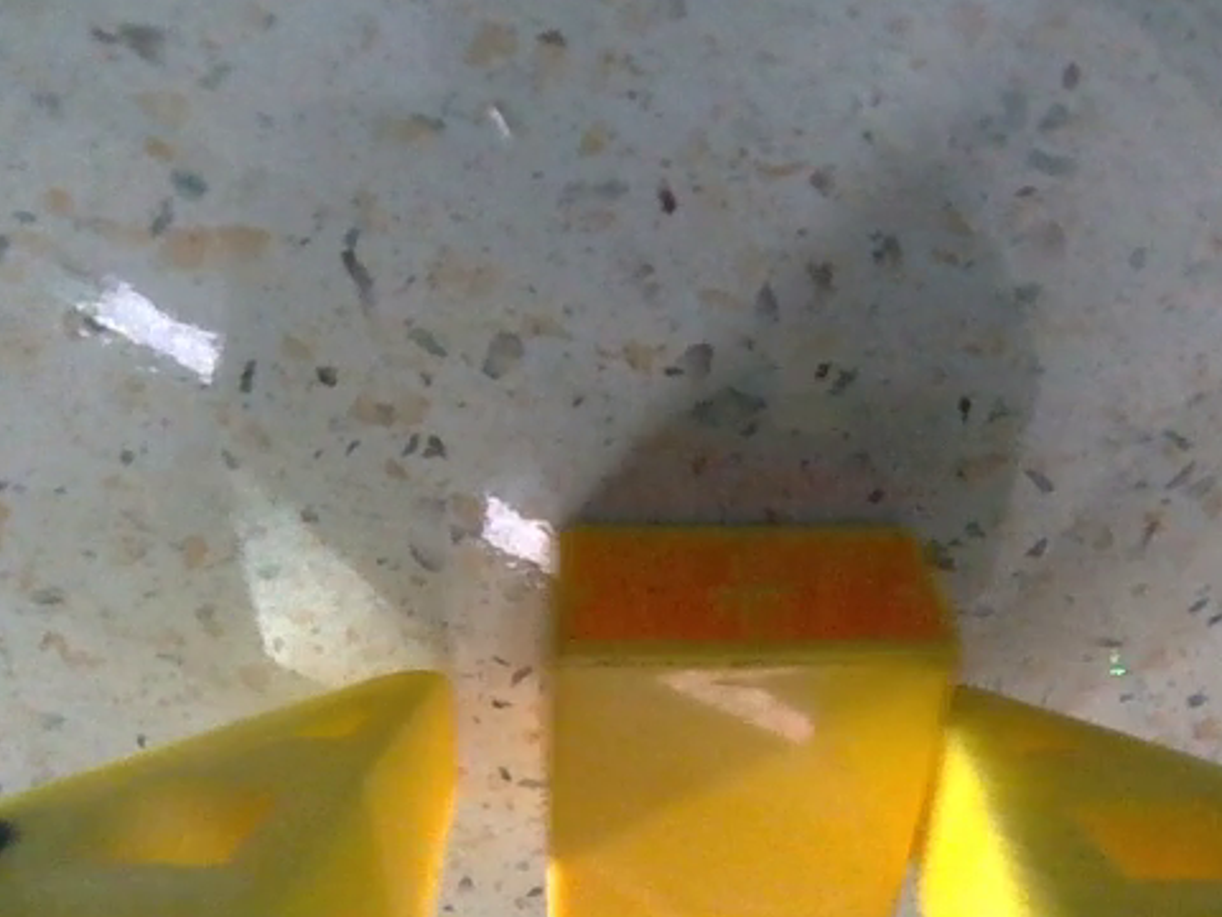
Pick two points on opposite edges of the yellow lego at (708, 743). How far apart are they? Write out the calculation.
Physical size ~ 3.2 cm
Edges: (551, 743), (943, 743)
Size in the image = 943 - 551 = 392 px
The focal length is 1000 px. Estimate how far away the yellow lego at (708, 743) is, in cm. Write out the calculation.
Distance = focal length * physical size / size in the image = 1000 * 3.2 / 392 = 8.2 cm
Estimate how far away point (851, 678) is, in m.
0.07
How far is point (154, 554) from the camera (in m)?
0.09
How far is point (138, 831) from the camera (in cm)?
6.8
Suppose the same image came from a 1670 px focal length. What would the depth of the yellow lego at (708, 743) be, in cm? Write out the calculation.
Distance = focal length * physical size / size in the image = 1670 * 3.2 / 392 = 13.6 cm
